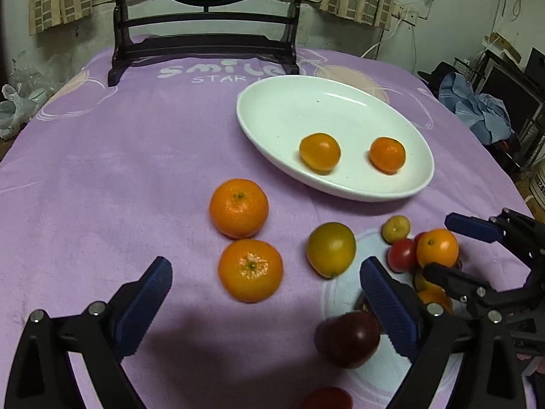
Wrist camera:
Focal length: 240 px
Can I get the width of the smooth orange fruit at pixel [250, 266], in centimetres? 4.2 cm
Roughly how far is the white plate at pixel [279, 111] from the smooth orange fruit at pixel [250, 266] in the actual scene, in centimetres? 23.2 cm
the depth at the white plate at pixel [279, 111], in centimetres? 31.6 cm
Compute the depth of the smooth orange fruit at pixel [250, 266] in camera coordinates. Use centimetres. 14.5 cm
